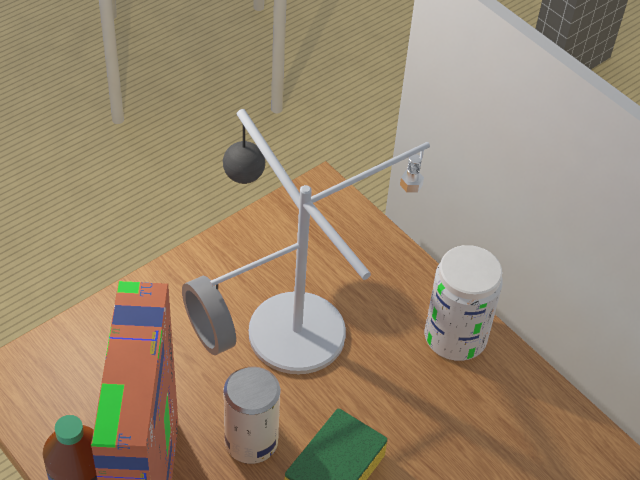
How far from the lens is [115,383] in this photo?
1238 mm

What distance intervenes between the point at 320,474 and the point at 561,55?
23.97 inches

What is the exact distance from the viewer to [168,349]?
4.470ft

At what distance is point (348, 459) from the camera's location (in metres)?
1.476

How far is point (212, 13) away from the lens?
3.200m

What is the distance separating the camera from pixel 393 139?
2.941 metres

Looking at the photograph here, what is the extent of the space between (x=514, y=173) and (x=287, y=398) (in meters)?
0.473

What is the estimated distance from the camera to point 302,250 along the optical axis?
149.1 cm

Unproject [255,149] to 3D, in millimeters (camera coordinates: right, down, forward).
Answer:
(-80, -113, 1538)

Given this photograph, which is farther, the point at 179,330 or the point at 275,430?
the point at 179,330

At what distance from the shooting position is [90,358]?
1.597 meters

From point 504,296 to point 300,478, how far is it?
1.974ft

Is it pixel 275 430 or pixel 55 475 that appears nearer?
pixel 55 475

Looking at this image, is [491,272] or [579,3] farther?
[579,3]

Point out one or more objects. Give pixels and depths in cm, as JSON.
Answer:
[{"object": "bolt", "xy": [412, 175], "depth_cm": 151.5}, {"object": "box", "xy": [137, 389], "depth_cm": 123.5}]

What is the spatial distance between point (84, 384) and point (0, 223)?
4.043 feet

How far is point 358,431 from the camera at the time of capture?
150.1cm

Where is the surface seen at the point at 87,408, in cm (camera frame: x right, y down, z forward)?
(-29.2, 21.1, 155.0)
